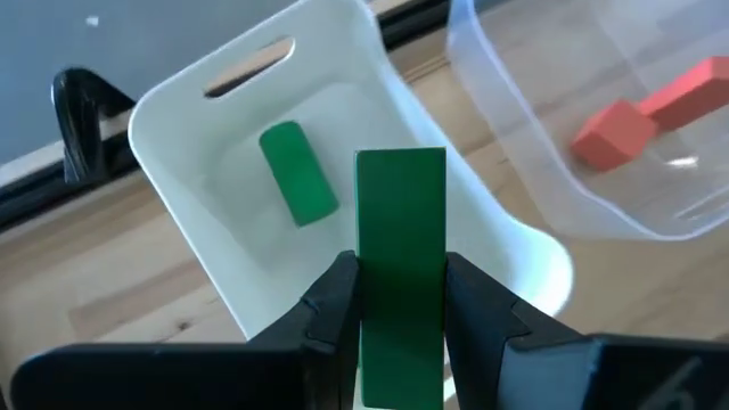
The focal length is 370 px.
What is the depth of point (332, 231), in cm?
24.6
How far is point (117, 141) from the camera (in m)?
0.243
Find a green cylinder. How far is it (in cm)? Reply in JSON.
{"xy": [299, 171], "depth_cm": 23.6}
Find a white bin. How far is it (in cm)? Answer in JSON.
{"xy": [206, 229], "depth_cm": 19.6}
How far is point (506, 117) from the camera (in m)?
0.237
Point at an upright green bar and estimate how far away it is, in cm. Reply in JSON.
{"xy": [399, 256], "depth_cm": 9.3}
